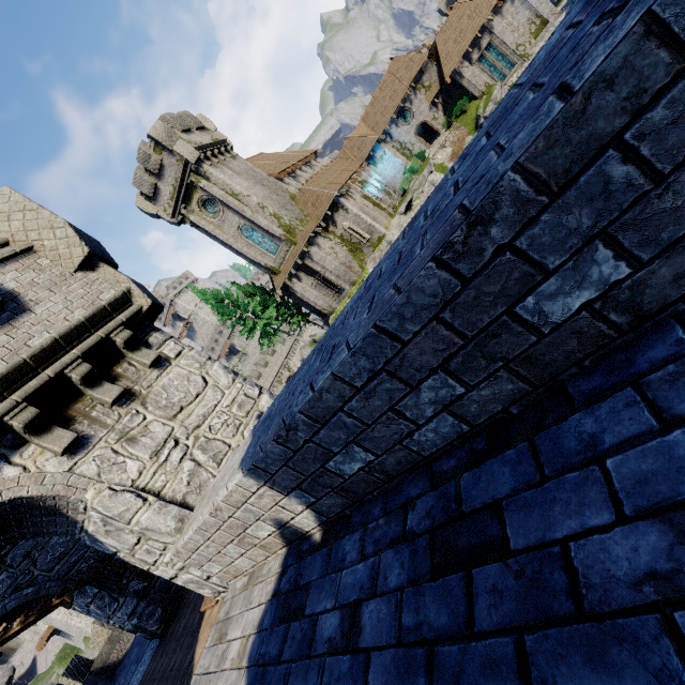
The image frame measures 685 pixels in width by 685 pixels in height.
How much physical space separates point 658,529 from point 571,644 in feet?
1.63

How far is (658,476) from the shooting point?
122cm

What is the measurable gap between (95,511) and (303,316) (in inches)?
1409

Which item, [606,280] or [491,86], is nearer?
[606,280]

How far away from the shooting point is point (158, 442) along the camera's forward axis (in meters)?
5.91

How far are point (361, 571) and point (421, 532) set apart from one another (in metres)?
0.65

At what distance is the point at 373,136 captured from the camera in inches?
1561

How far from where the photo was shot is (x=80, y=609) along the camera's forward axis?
34.6ft

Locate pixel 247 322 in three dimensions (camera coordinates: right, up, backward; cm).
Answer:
(-960, 201, -3472)

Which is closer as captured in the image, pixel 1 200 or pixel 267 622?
pixel 267 622

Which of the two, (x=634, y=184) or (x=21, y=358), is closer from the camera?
(x=634, y=184)

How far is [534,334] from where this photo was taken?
1.69m

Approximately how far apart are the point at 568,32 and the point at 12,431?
7.15m

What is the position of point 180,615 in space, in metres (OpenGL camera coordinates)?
(-4.51, -7.61, -9.53)

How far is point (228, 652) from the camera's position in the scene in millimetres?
3840

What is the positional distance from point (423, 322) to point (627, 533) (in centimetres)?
113

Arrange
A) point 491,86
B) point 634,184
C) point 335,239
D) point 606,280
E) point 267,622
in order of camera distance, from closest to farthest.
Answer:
point 634,184 → point 606,280 → point 267,622 → point 335,239 → point 491,86

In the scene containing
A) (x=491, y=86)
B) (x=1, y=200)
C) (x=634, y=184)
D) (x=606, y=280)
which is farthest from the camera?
(x=491, y=86)

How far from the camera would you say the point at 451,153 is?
3672 cm

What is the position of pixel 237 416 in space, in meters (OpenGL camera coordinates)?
(-2.15, -1.52, -6.98)

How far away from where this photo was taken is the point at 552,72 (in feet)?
4.41

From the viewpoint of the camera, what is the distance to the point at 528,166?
4.21 feet

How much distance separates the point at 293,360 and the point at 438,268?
6071cm
